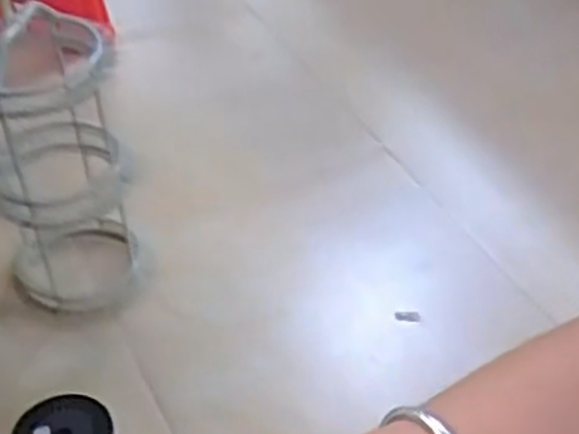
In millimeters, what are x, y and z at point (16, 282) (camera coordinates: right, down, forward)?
(-454, 111, 1473)

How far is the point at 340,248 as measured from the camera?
4.705ft

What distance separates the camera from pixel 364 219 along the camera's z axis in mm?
1492

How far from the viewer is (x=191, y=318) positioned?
1.387 m

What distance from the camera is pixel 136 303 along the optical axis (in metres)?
1.455

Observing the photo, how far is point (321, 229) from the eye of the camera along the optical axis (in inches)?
57.82

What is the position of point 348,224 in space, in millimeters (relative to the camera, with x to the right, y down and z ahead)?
(98, 15, 1481)

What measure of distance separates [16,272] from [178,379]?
397 mm

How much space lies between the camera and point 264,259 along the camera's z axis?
56.21 inches

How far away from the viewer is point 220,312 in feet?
4.517

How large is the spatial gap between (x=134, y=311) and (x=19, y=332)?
0.192 metres

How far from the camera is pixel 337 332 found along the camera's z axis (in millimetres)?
1346

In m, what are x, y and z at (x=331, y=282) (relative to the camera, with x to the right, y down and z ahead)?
(0.067, 0.105, 1.388)

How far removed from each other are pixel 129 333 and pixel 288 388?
301mm

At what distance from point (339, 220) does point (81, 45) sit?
51.8 centimetres

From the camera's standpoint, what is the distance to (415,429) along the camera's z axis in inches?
11.19
